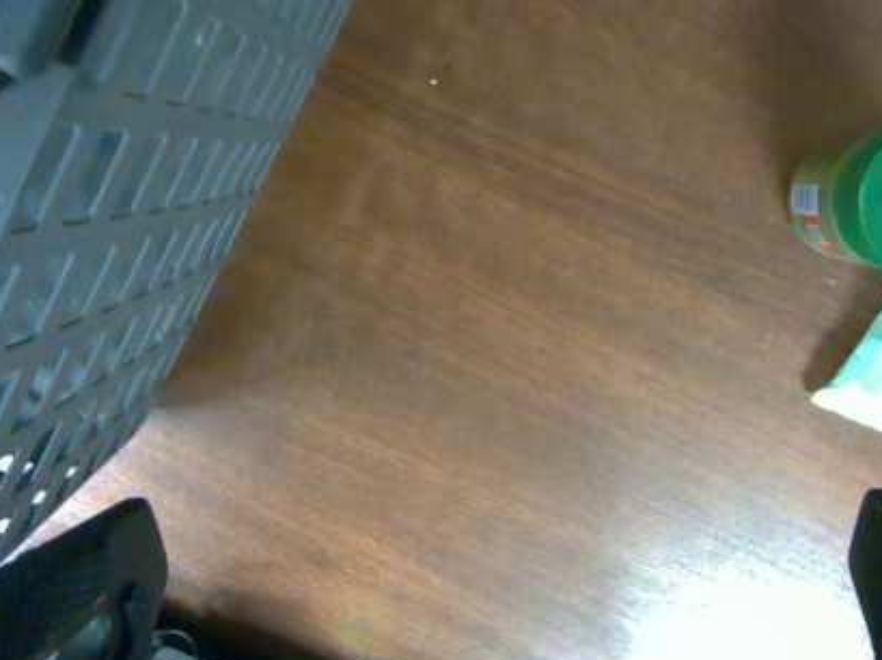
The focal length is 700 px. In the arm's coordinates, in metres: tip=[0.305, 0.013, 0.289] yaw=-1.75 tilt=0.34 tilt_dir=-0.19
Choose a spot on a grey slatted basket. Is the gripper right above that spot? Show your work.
Grey slatted basket: pixel (91, 177)
Spot straight below the gripper: (511, 286)
Error right in the picture ≈ -0.109 m
Error up in the picture ≈ 0.051 m
Picture right, in the arm's axes = (cos(yaw), sin(yaw)) = (cos(-1.75), sin(-1.75)) = (-0.178, -0.984)
Picture up, in the arm's axes = (-sin(yaw), cos(yaw)) = (0.984, -0.178)
Move = error right · picture right + error up · picture up = -0.109 · (-0.178, -0.984) + 0.051 · (0.984, -0.178) = (0.070, 0.098) m
Goal = tip + move = (0.305, 0.013) + (0.070, 0.098) = (0.375, 0.111) m
Length of the move = √(0.070² + 0.098²) = 0.120 m
Lined up (within 0.02 m)? 0.120 ≥ 0.02, so no
